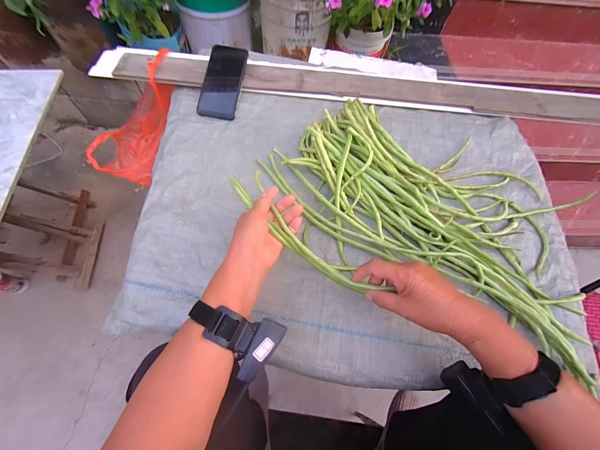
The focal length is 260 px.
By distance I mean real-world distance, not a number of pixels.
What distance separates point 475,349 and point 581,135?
1542 millimetres

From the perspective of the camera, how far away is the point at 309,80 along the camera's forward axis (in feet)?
1.95

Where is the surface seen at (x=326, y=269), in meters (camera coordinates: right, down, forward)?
(0.039, 0.064, 0.381)

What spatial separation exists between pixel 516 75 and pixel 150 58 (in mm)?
1427

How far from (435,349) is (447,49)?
1.34m

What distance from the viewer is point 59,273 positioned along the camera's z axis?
1043 mm

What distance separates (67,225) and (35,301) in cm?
31.4

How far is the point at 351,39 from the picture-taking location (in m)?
1.05

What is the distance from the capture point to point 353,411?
99.4 cm

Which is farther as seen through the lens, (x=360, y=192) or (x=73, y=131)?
(x=73, y=131)

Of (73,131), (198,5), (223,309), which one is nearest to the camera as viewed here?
(223,309)

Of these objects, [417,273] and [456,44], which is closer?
[417,273]

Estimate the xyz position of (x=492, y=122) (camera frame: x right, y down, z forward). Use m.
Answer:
(0.421, -0.224, 0.579)

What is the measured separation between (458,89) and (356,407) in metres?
1.08

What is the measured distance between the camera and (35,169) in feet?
4.29

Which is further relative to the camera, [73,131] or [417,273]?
[73,131]

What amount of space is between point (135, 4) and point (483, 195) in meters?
1.25

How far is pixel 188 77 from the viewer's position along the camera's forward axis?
0.58m

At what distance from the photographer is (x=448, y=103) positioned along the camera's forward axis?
579 millimetres

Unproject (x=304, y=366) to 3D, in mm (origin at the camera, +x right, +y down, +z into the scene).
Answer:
(6, 205, 381)

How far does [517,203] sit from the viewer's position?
509 mm

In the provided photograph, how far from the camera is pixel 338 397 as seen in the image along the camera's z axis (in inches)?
39.78

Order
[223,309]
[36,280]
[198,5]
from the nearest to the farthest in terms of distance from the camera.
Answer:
[223,309] → [198,5] → [36,280]
